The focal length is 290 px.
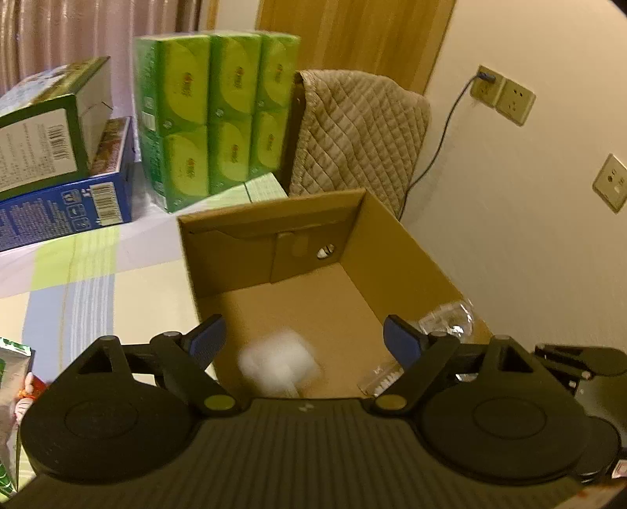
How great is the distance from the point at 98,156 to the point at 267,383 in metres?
0.40

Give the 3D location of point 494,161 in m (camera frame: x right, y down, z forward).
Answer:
(0.458, -0.214, 0.588)

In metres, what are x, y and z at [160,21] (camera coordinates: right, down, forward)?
(-0.593, -0.925, 0.810)

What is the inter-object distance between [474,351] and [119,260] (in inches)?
16.14

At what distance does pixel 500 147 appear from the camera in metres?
0.56

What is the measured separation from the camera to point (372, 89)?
23.16 inches

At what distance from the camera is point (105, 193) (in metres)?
0.34

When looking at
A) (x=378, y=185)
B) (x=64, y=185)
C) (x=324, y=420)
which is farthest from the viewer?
(x=378, y=185)

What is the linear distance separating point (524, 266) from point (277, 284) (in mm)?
597

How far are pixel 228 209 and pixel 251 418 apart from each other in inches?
9.08

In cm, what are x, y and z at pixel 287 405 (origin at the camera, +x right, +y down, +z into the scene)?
(-0.4, 3.6, 6.0)

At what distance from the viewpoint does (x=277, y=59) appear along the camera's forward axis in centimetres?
39.1

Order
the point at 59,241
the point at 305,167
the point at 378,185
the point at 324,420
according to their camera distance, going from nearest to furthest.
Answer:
the point at 324,420
the point at 59,241
the point at 305,167
the point at 378,185

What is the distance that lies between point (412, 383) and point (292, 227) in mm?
259

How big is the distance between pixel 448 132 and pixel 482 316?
0.52 metres

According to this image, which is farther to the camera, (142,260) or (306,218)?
(142,260)

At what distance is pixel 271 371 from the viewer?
11.60 inches

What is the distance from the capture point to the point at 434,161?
755mm

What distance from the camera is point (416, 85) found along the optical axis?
0.68 m

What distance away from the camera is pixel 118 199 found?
356mm

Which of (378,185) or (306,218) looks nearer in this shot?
(306,218)

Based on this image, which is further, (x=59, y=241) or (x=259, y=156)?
(x=259, y=156)

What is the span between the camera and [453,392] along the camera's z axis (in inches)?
2.32
